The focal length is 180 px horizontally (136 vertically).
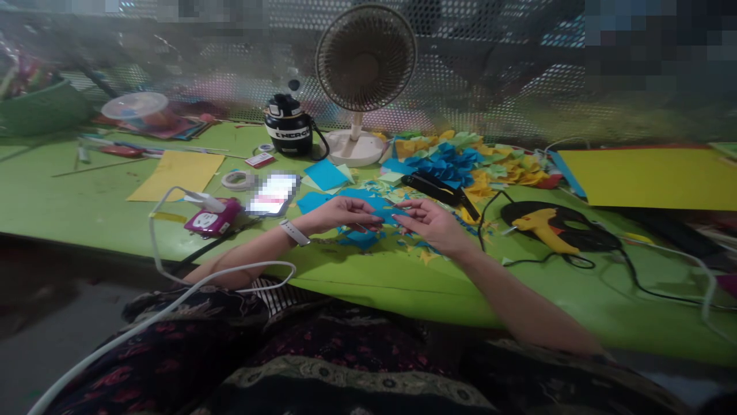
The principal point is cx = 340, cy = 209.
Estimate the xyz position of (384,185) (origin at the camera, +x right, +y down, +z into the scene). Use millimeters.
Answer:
(111, -81, 456)

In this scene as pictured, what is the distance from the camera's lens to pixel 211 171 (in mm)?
467

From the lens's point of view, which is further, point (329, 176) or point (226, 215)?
point (329, 176)

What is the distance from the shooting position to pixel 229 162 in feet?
1.627

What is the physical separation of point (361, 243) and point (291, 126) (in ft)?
1.294

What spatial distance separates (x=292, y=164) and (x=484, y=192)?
1.641ft

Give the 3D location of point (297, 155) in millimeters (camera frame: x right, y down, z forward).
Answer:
(-120, -201, 500)

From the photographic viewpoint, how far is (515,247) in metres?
0.355

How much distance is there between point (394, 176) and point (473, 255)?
29.3 cm

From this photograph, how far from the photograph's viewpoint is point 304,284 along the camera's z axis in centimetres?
30.0

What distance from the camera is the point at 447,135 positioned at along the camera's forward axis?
525 millimetres

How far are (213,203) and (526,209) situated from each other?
670 mm

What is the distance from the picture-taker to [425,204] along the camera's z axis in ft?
0.895

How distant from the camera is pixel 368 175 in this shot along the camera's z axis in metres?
0.479

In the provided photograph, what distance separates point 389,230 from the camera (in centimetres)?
36.5

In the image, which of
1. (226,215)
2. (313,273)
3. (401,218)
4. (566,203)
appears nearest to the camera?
(401,218)

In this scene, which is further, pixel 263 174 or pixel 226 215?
pixel 263 174

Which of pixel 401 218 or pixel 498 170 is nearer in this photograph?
pixel 401 218

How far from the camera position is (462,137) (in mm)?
506

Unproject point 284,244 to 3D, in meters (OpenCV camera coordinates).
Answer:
(-0.086, 0.071, 0.273)

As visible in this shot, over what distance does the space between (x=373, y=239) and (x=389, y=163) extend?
0.305 meters

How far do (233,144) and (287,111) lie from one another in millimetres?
265

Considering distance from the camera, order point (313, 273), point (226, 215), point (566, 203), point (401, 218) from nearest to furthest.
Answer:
point (401, 218)
point (313, 273)
point (226, 215)
point (566, 203)
